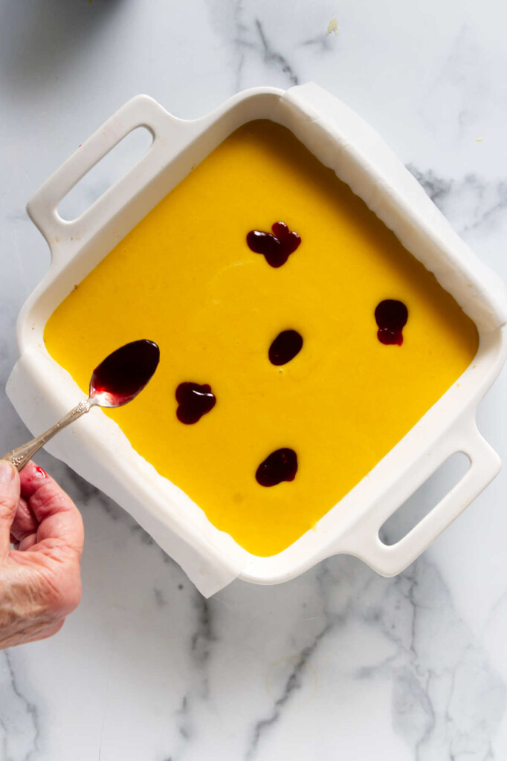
How far from the camera would you say the ceramic baking dish handle located at 91,157 is in cm?
54.9
How far from the camera would you say the white square baking dish located at 109,441 is in cm?
56.4
How far from the camera would you say the red berry syrup dot located at 274,244 is in cm?
58.5
How far from the camera would you say the surface at 208,322 is in cm?
58.6
How far from the camera would you say the surface at 172,37 is in cm?
61.0
How far from the camera would you say the surface at 233,62 is in cm?
61.1
Next, the distance between the ceramic baking dish handle located at 91,157 and the white square baking dish located at 109,441. Report lengths in cm.
16.1
Where along the depth axis is the surface at 161,351, counting from the camera in cm?
58.4
